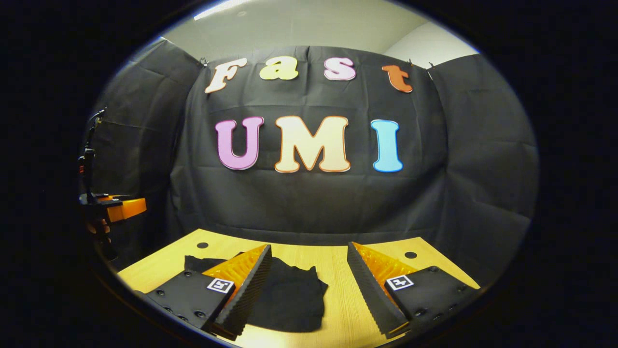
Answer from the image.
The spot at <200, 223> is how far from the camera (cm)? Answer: 84.0 cm
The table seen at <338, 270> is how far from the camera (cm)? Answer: 44.6 cm
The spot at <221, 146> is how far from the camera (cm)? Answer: 76.2 cm
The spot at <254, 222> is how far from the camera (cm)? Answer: 82.1 cm
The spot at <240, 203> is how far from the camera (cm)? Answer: 80.6 cm
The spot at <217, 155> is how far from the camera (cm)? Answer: 76.3 cm
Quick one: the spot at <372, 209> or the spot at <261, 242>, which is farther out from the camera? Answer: the spot at <372, 209>
